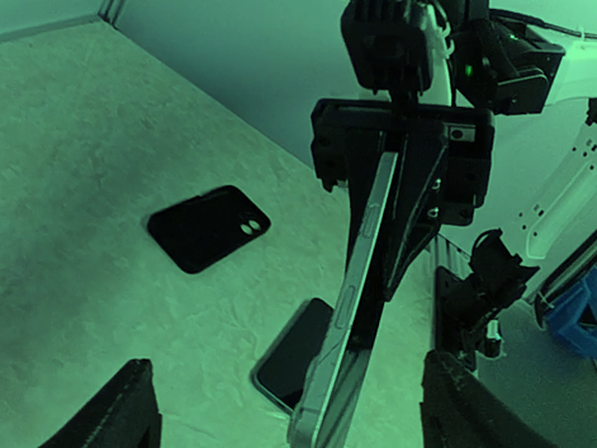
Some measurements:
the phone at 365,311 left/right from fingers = Right 31 millimetres.
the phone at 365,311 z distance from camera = 165 millimetres.
